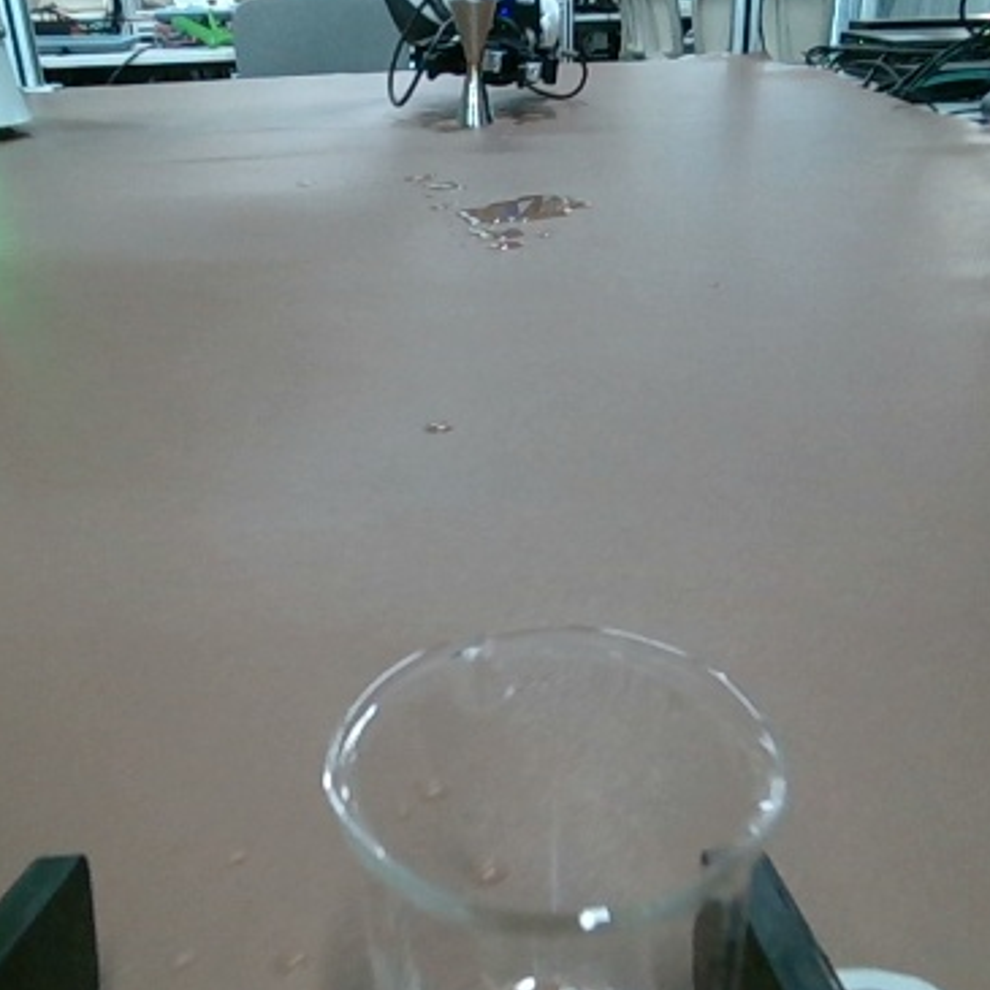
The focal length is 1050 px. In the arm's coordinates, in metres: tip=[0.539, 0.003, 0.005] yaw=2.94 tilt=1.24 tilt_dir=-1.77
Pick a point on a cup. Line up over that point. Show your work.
Cup: pixel (551, 858)
Going straight down, the gripper lands at: (407, 889)
Offset right in the picture ≈ 0.024 m
Offset up in the picture ≈ 0.013 m
Picture right, in the arm's axes = (cos(yaw), sin(yaw)) = (cos(2.94), sin(2.94)) = (-0.980, 0.200)
Picture up, in the arm's axes = (-sin(yaw), cos(yaw)) = (-0.200, -0.980)
Move = offset right × picture right + offset up × picture up = 0.024 × (-0.980, 0.200) + 0.013 × (-0.200, -0.980) = (-0.026, -0.008) m
New position = tip + move = (0.539, 0.003) + (-0.026, -0.008) = (0.513, -0.005) m
Distance to move = √((-0.026)² + (-0.008)²) = 0.027 m
Lined up before moving (within 0.02 m)? 0.027 ≥ 0.02, so no
